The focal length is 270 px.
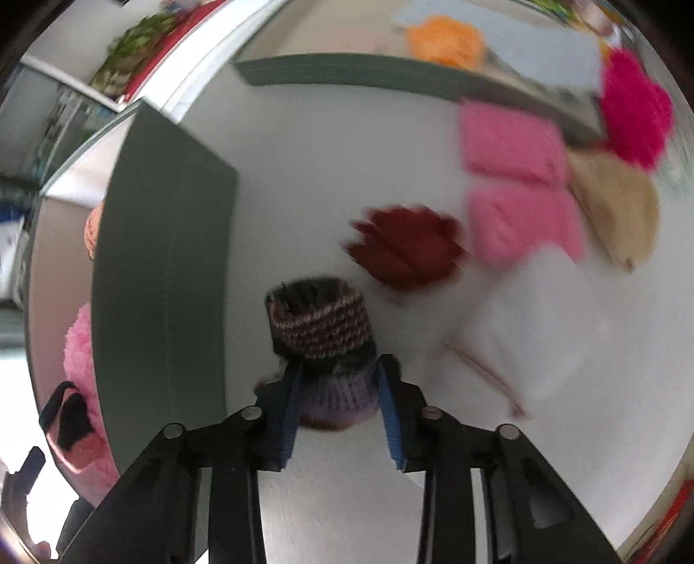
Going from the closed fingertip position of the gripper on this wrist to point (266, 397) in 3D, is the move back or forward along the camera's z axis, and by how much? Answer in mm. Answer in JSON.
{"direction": "back", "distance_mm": 41}

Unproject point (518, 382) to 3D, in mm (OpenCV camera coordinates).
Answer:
(104, 50, 126)

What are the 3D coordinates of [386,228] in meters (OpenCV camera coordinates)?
(0.020, -0.030, 0.115)

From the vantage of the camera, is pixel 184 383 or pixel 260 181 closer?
pixel 184 383

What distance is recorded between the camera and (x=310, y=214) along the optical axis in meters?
0.16

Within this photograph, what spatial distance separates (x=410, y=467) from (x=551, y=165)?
173 millimetres

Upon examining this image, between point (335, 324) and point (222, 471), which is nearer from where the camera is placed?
point (222, 471)

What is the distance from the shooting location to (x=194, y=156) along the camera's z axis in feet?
0.37

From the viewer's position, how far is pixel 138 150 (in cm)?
7.6

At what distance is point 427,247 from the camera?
0.361 ft

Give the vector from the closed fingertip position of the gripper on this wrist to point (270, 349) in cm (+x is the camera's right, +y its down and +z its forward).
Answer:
(-4.4, -0.5, 2.9)

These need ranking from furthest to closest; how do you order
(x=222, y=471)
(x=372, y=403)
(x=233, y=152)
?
1. (x=233, y=152)
2. (x=372, y=403)
3. (x=222, y=471)

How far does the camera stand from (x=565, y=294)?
12.1 cm

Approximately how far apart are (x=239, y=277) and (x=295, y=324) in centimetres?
8.2

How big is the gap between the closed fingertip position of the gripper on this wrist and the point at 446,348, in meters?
0.06

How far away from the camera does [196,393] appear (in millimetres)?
124

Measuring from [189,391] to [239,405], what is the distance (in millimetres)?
50

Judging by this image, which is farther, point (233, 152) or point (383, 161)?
point (233, 152)

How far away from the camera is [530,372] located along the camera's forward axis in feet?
0.41

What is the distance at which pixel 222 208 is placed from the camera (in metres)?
0.14

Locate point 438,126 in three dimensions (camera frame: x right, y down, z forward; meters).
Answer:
(0.065, -0.112, 0.142)

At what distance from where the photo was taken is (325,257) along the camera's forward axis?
15.3 cm

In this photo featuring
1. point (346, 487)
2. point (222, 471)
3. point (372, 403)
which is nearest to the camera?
point (222, 471)

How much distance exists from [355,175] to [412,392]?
0.414ft

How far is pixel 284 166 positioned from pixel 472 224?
125 mm

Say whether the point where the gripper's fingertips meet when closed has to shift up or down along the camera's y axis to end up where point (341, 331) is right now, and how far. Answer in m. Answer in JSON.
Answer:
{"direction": "up", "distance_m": 0.023}

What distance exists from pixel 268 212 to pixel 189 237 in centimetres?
5.9
